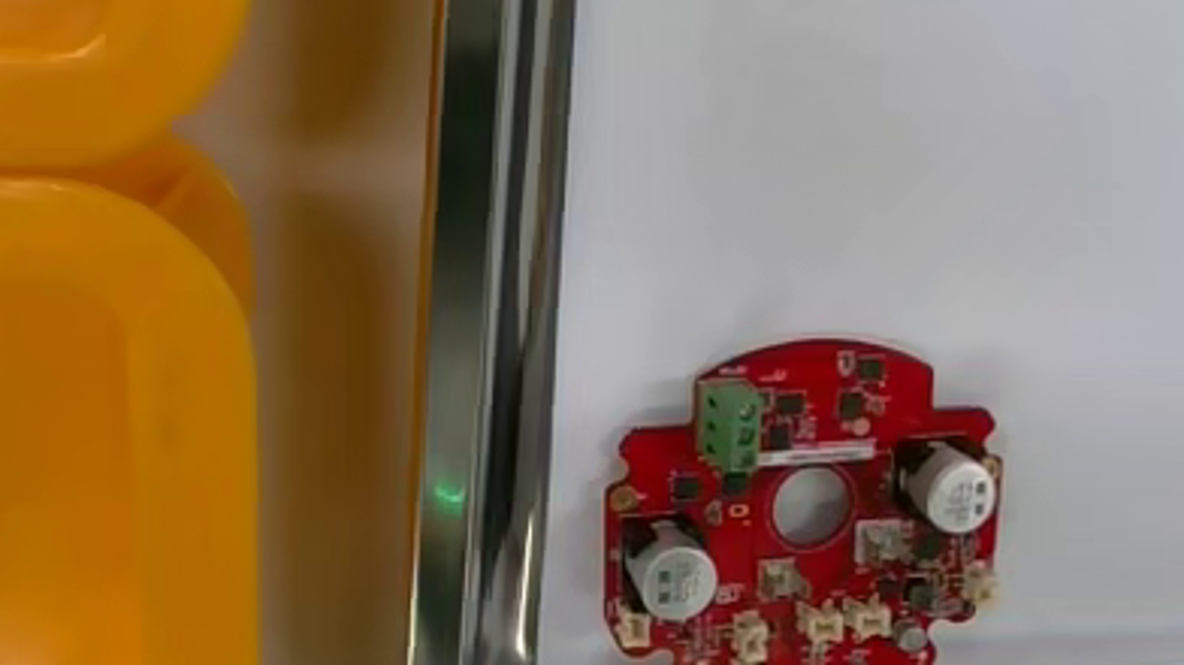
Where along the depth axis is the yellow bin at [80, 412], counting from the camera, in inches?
8.8 inches or so.
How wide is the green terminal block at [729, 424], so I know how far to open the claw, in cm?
About 1.2 centimeters.
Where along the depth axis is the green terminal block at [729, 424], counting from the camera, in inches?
I'd say 9.6 inches.
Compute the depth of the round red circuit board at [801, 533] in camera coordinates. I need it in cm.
26.2 centimeters from the camera.
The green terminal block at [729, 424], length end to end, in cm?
I'd put the green terminal block at [729, 424] at 1.9 centimeters.
